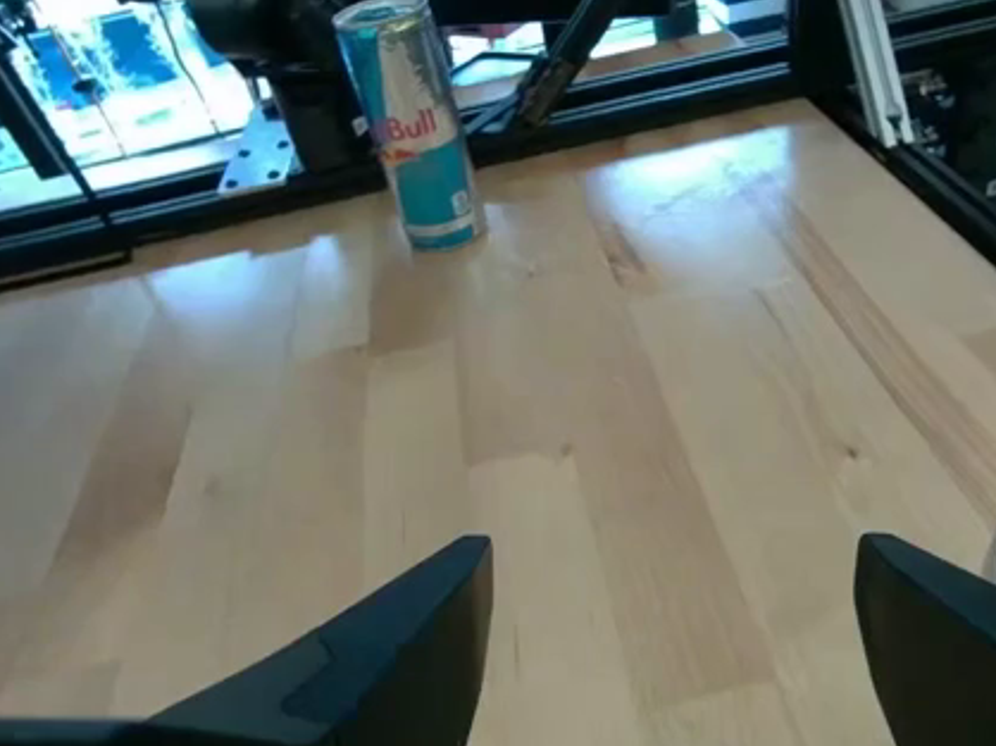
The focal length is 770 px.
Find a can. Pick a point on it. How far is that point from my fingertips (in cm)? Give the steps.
Where the fingertips would meet: pixel (664, 567), depth ≈ 11.0 cm
Can: pixel (387, 29), depth ≈ 39.4 cm
Ahead = object depth − fingertip depth = 39.4 − 11.0 = 28.4 cm
Right of the fingertips ≈ -11.6 cm
Down from the fingertips ≈ -22.6 cm
Straight-line distance = √(ahead² + right² + down²) = √(28.4² + (-11.6)² + (-22.6)²) = 38.1 cm
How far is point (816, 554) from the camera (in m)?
0.28
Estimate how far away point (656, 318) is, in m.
0.40
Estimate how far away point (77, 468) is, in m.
0.38
